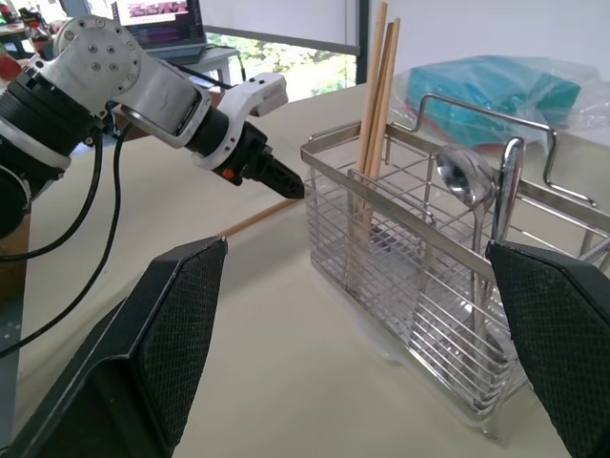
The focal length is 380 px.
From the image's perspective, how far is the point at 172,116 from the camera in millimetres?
306

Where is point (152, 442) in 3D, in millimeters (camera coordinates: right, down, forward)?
(-25, 37, 64)

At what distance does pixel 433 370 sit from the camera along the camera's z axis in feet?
0.896

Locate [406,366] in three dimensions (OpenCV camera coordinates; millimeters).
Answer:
(80, 104, 285)

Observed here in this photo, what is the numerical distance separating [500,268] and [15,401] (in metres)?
0.353

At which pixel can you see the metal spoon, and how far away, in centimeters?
[464, 176], 23.9 centimeters

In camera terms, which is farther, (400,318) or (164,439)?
(400,318)

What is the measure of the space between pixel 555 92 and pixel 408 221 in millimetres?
528

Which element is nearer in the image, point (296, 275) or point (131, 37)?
point (131, 37)

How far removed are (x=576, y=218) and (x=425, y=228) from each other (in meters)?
0.100

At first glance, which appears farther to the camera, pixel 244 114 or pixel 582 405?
pixel 244 114

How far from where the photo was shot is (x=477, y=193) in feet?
0.778

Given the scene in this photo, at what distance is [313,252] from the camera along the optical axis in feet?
1.194

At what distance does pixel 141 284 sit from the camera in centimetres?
7.1

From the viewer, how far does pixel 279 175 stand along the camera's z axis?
391 millimetres

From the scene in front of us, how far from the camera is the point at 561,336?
0.233ft

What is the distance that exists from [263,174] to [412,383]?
9.05 inches

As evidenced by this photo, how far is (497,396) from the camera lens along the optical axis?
233mm
